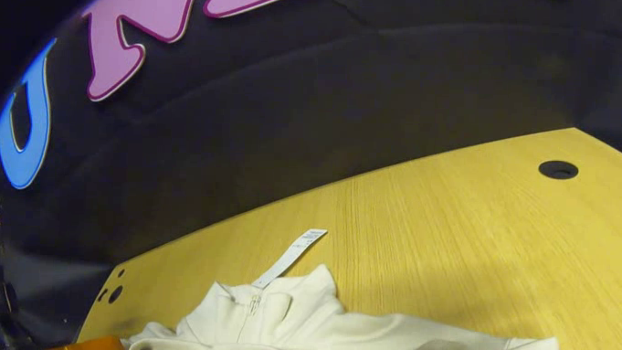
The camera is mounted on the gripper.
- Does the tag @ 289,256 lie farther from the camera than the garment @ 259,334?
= yes
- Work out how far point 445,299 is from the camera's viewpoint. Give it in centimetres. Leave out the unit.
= 19.8
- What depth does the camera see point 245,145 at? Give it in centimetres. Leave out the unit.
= 42.9
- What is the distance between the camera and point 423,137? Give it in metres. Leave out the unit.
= 0.432
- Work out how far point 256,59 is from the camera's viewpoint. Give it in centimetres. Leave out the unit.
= 34.6
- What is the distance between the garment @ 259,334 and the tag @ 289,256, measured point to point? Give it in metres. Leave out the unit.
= 0.122
